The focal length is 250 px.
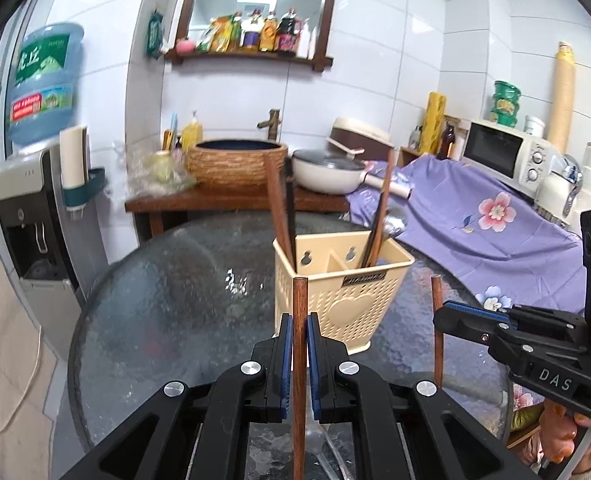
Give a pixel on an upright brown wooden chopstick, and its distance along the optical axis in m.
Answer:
(299, 307), 0.114 m

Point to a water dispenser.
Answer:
[29, 225]

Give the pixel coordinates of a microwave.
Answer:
[505, 153]

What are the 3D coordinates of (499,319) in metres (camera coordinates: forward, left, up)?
(0.110, -0.126, -0.047)

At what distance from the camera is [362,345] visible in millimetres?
318

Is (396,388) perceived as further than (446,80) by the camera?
No

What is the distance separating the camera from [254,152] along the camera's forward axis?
76.2 centimetres

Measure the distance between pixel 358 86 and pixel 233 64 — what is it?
24.49 inches

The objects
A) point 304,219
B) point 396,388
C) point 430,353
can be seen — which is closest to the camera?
point 396,388

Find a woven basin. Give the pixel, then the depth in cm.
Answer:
(236, 160), 75.2 cm

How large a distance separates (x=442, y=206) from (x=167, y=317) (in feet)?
3.184

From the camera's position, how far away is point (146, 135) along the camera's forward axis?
2.716 feet

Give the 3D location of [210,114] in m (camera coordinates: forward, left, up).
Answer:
(1.018, 0.395, 0.592)

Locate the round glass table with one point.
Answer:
(179, 307)

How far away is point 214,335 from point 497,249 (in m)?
0.860

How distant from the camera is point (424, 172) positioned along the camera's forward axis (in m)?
1.050

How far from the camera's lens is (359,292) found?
0.243 m

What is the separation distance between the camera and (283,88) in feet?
3.373

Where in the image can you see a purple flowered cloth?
(484, 225)

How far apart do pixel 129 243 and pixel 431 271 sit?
102.0 cm

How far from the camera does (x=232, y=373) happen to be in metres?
0.073

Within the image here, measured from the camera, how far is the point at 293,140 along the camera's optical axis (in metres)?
1.168

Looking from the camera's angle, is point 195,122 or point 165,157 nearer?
point 165,157
